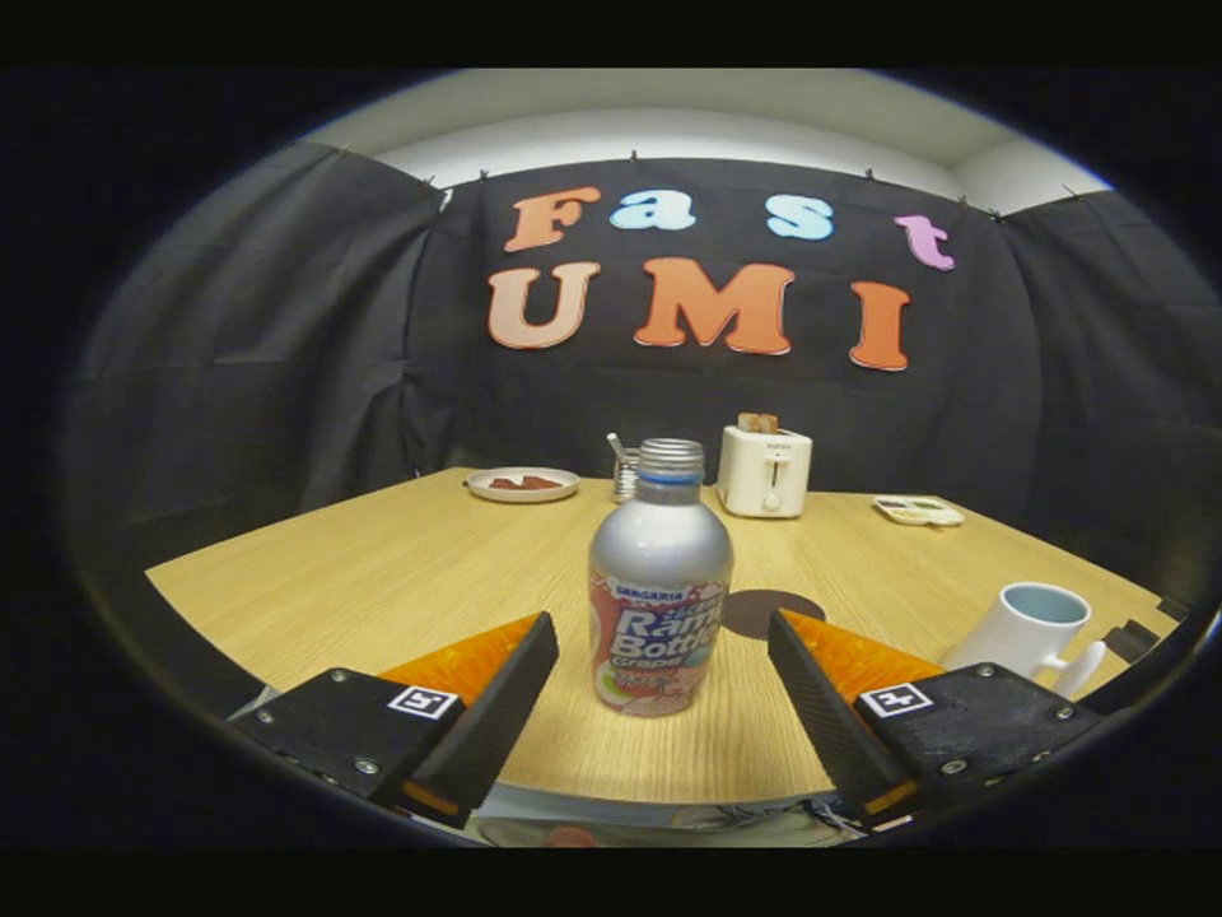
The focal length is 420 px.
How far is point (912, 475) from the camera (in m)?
0.738
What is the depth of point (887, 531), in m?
0.521
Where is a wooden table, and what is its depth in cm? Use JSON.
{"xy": [400, 572], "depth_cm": 34.3}
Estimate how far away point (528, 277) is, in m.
0.818
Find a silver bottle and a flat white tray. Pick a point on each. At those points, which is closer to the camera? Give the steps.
Silver bottle: at (660, 581), depth ≈ 16.3 cm
Flat white tray: at (917, 510), depth ≈ 59.9 cm
Depths: 16.3 < 59.9
Closer to the camera: silver bottle
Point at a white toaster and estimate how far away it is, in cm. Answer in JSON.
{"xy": [764, 470], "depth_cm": 59.1}
